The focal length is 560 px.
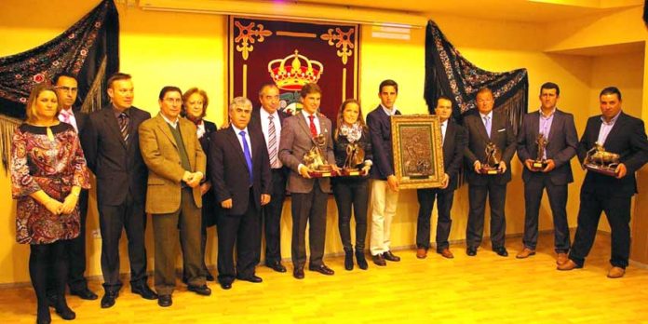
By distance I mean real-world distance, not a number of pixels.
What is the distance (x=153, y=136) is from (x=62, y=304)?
119 centimetres

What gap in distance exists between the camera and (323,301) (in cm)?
388

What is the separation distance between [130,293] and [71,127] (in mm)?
1296

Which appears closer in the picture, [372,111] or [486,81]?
[372,111]

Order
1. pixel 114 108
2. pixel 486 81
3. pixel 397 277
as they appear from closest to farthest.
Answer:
1. pixel 114 108
2. pixel 397 277
3. pixel 486 81

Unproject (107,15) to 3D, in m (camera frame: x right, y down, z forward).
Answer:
(-1.65, -1.12, 4.24)

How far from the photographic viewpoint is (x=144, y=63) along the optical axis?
4387 mm

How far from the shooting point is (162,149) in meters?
3.65

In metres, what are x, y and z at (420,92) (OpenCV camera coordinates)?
(0.93, -0.67, 5.40)

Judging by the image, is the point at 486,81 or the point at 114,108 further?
the point at 486,81

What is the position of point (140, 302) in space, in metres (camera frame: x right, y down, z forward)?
(-1.26, 0.96, 3.82)

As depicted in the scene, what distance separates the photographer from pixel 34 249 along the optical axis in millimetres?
3342

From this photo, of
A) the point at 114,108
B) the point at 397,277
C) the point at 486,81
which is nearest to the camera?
the point at 114,108

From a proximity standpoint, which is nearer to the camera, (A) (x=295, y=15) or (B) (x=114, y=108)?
(B) (x=114, y=108)

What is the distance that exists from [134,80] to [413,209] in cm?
282

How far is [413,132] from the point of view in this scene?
15.6ft

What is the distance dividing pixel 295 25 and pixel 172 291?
7.92 feet

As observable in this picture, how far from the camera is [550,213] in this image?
6.16 m

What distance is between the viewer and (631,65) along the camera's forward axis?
588 cm

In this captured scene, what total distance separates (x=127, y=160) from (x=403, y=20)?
2805mm

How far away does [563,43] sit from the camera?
5.74 metres

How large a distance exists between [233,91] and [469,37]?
98.4 inches

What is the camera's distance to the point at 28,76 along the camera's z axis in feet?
13.1
